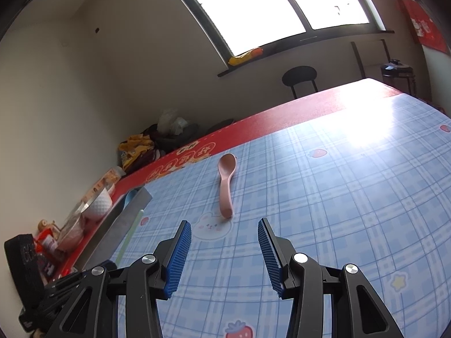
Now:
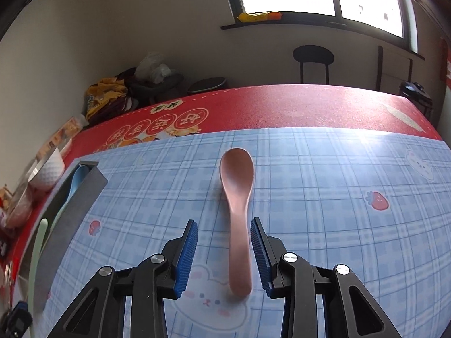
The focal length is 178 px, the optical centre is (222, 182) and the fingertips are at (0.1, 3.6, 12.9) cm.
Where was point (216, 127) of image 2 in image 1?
[221, 149]
